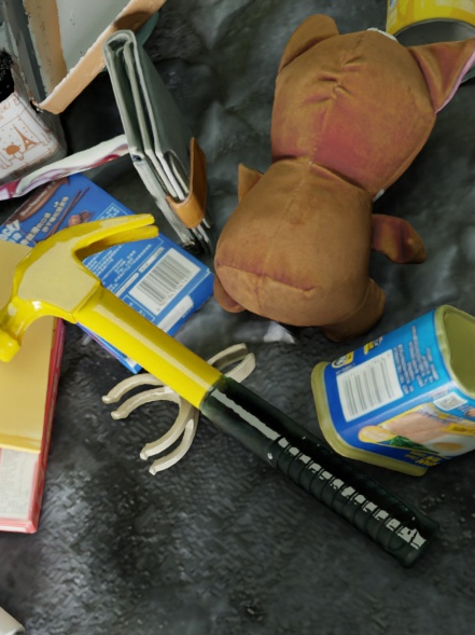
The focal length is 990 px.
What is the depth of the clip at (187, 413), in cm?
64.0
